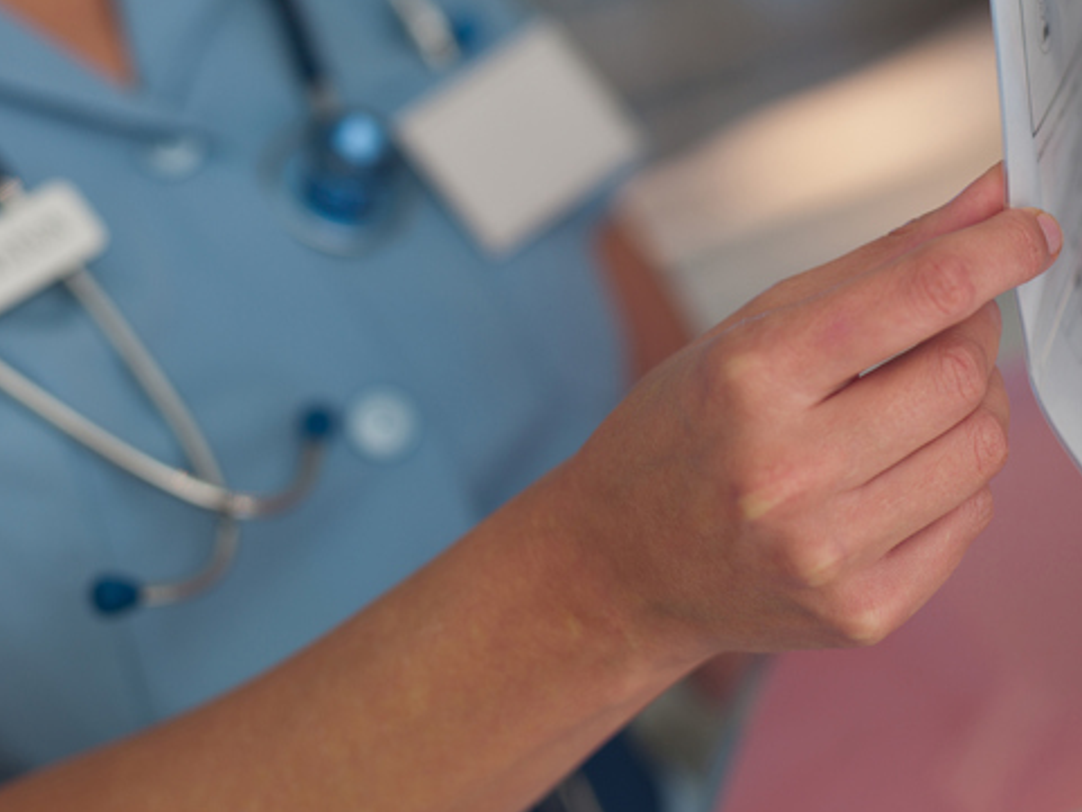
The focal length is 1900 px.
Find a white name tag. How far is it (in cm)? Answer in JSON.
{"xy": [518, 138], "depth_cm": 66.2}
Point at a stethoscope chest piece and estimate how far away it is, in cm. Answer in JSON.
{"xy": [340, 183], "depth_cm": 60.8}
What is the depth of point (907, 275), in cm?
38.4
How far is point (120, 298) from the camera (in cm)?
56.0
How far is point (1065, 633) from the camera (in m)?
0.466
